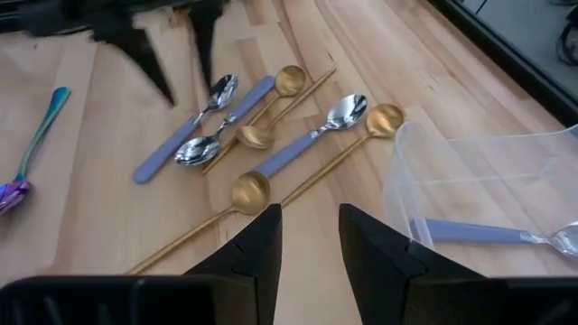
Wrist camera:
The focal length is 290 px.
Explaining to a person looking back at the camera: is the gold spoon at pixel <251, 188> on their right or left relative to the silver spoon at pixel <346, 113>?
Answer:
right
On the horizontal interval spanning the centers of the gold spoon at pixel <251, 188> and the iridescent spoon at pixel <14, 190>, which end, left or right, is the gold spoon at pixel <251, 188> at?
Answer:
right
Approaching the silver spoon at pixel <346, 113> to sweep it over to the iridescent spoon at pixel <14, 190>: come at it from the left or right, in camera terms?
Answer:
right
